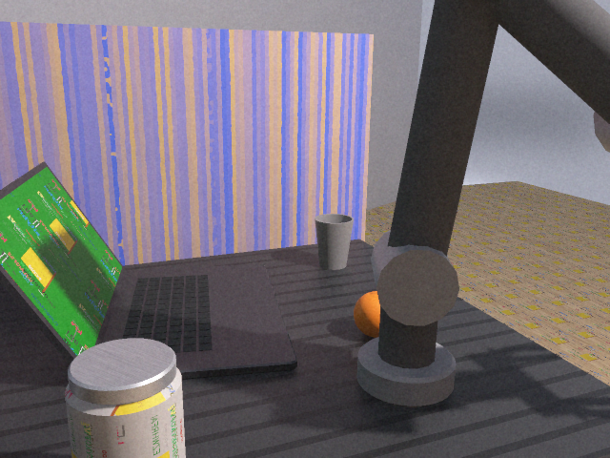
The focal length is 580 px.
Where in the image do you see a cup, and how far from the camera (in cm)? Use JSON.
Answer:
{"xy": [334, 239], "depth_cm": 100.4}

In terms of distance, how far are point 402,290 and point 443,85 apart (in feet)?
0.669

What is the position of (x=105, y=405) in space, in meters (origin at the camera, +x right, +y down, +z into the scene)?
(-0.144, 0.127, 0.418)

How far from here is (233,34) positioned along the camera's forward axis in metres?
1.003

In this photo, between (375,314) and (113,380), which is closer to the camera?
(113,380)

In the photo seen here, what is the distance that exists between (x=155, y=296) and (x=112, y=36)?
422mm

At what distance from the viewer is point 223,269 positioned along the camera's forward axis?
0.985m

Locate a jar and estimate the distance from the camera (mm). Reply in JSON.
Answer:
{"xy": [126, 401], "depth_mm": 418}

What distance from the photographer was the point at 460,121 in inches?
21.82

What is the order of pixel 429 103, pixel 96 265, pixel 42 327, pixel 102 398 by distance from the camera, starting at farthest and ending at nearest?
pixel 96 265 > pixel 42 327 > pixel 429 103 > pixel 102 398

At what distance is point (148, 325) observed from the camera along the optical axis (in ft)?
2.527

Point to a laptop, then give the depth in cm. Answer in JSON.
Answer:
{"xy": [132, 302], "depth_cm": 84.2}

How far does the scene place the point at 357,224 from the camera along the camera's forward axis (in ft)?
3.929

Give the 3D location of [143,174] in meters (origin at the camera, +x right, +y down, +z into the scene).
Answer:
(-0.279, -0.095, 1.005)

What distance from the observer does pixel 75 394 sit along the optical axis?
425mm

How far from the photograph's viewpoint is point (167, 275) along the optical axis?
0.956 meters

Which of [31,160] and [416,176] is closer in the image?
[416,176]

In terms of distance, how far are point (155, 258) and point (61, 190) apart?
0.711ft

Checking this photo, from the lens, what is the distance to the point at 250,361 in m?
0.685

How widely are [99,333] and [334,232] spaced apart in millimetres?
426
